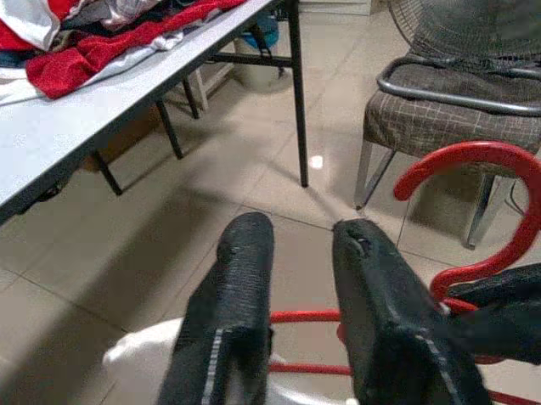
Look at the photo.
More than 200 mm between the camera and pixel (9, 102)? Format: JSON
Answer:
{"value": true}
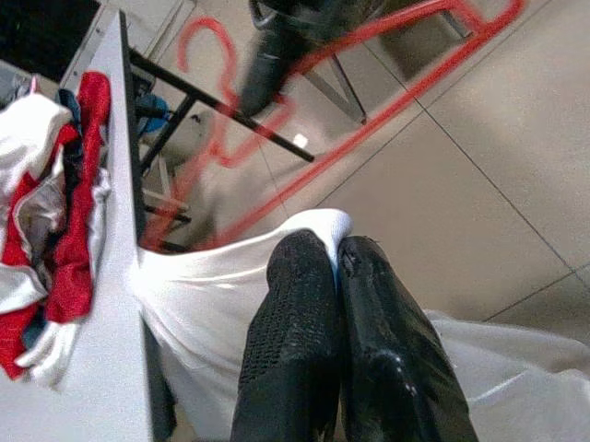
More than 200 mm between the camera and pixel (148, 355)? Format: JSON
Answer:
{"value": true}
